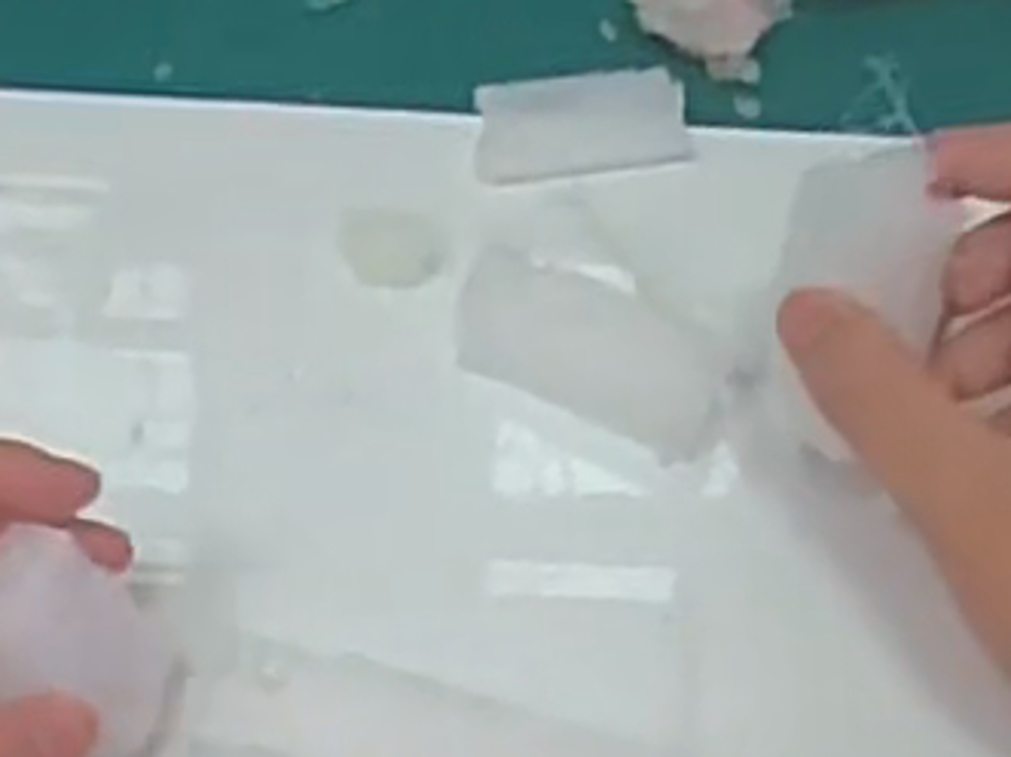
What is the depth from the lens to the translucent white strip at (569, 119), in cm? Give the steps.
Edges: (477, 137), (684, 112)
Actual span across the line of sight: about 5.2 cm
Apparent span = sqrt((684 - 477)^2 + (137 - 112)^2) = 209 px
Focal length: about 1960 px
Distance = focal length * actual span / apparent span = 1960 * 5.2 / 209 = 48.8 cm
